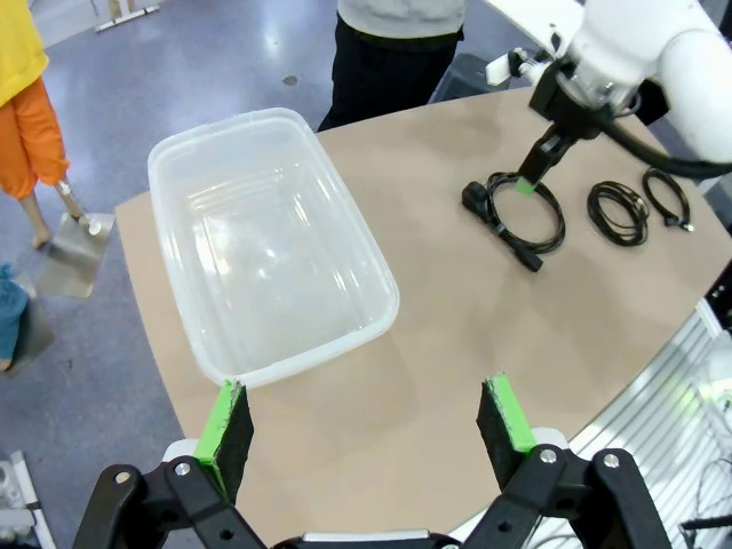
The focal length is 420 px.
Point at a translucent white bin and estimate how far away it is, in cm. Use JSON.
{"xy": [283, 283], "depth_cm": 51.6}
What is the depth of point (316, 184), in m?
0.516
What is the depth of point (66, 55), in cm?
196.5
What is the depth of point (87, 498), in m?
1.035
